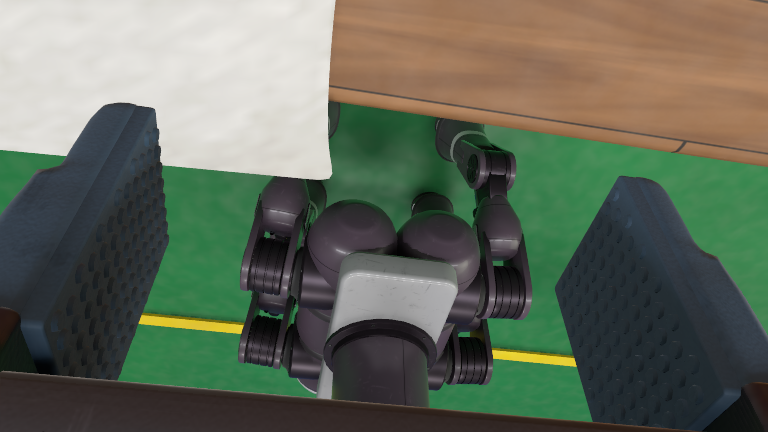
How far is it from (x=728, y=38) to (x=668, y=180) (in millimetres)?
1217

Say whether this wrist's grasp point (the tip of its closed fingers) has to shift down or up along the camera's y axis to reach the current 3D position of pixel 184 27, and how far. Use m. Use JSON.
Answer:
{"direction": "up", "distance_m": 0.127}

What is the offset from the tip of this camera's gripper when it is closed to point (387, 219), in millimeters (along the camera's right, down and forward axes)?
(6, 7, 848)

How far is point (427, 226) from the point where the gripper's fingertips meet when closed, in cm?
83.9

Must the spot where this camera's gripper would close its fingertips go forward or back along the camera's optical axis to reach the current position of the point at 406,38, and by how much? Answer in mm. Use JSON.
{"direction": "forward", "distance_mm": 297}

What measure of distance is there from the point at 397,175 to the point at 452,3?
1112mm

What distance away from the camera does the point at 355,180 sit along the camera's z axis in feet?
5.027

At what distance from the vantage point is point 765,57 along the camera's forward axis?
442 millimetres

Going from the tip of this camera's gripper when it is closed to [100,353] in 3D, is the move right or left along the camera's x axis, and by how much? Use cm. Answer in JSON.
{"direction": "left", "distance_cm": 4.7}

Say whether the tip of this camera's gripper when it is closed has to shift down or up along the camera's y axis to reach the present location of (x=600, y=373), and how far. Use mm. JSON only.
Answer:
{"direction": "down", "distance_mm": 34}

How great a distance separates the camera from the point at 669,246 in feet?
0.359

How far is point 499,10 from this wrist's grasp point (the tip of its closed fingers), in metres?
0.328

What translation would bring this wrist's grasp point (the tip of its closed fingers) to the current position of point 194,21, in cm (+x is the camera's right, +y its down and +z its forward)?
(-12.8, -13.0, 26.6)

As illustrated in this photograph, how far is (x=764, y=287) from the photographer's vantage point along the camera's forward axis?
184.6 cm

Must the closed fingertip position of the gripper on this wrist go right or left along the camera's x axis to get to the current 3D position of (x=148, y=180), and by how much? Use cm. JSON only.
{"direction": "left", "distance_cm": 4.5}

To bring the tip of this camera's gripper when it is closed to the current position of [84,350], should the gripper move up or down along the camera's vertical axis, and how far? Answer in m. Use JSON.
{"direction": "down", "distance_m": 0.022}

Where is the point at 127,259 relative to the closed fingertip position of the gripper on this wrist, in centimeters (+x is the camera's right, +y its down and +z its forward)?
(-4.7, 0.9, -2.4)

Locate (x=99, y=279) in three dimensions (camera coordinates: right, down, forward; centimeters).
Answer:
(-4.4, 1.0, 9.1)

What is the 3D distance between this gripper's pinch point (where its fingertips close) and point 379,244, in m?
0.807

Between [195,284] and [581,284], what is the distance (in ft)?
5.914
